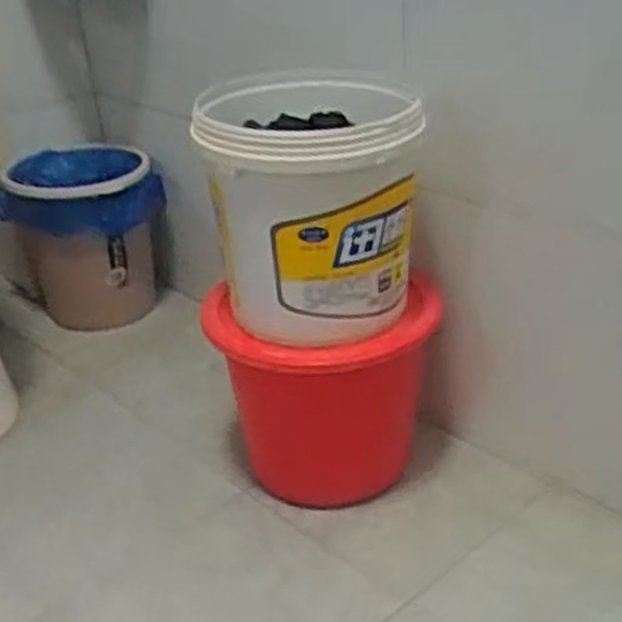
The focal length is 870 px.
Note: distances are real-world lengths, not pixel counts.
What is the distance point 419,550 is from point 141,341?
36.29 inches

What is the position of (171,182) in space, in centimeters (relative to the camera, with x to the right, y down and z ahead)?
(-28.0, -25.8, 181.2)

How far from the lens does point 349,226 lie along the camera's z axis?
1016mm

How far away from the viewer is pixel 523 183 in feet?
3.493

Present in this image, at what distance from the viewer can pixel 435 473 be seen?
1257 mm

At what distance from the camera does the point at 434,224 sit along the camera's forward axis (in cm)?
122.7

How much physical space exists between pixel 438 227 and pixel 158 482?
55.1 centimetres

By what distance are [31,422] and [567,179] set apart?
977mm

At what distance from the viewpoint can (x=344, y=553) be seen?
111.9 cm

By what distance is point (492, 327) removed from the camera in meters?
1.254

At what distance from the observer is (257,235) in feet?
3.498

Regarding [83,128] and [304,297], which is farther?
[83,128]

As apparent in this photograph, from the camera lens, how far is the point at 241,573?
1107mm

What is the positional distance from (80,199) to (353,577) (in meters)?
0.924

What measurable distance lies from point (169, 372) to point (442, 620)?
82.9 centimetres

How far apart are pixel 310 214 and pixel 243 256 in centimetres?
12.0

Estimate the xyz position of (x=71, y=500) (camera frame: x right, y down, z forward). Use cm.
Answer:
(-34.5, 27.5, 128.0)

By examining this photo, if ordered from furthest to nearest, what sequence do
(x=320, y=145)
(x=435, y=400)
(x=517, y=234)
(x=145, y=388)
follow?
(x=145, y=388)
(x=435, y=400)
(x=517, y=234)
(x=320, y=145)

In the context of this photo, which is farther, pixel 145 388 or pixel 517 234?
pixel 145 388

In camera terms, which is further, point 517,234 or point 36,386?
point 36,386

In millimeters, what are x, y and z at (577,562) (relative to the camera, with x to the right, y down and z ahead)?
(342, 322, 1079)

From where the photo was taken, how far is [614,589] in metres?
1.034

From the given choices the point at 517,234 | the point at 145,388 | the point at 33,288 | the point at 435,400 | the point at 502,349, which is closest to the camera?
the point at 517,234
